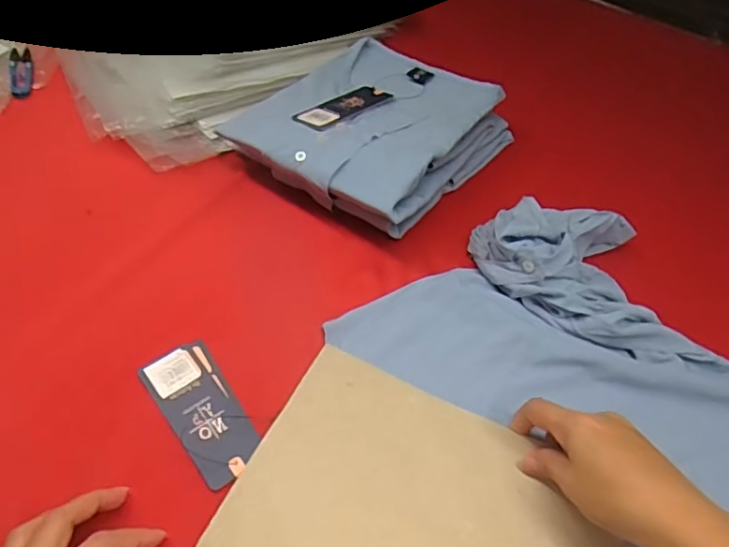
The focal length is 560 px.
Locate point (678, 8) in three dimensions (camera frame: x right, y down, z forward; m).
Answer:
(0.733, -0.616, 1.299)

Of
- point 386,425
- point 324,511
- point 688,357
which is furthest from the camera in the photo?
point 688,357

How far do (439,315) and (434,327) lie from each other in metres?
0.012

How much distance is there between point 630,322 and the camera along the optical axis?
47.5cm

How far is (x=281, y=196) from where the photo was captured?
1.905 feet

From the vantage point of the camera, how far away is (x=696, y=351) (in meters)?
0.478

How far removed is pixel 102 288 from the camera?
1.644 feet

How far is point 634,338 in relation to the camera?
1.566 ft

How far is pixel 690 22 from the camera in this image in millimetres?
1289

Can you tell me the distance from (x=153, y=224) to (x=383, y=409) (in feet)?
0.976

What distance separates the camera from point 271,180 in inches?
23.32

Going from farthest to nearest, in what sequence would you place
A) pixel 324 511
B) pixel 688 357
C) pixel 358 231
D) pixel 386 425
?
pixel 358 231, pixel 688 357, pixel 386 425, pixel 324 511

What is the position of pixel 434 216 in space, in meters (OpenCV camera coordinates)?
(0.074, -0.060, 0.586)

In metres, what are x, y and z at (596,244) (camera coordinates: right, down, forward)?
(0.239, -0.029, 0.575)

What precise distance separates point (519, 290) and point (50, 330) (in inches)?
15.84

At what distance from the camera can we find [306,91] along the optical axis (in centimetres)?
62.0

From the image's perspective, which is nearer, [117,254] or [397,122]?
[117,254]

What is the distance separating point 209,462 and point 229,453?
15mm

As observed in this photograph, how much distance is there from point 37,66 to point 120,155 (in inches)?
8.82

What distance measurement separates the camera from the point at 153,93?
0.629m

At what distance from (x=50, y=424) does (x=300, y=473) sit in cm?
19.8

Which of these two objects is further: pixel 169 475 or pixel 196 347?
pixel 196 347
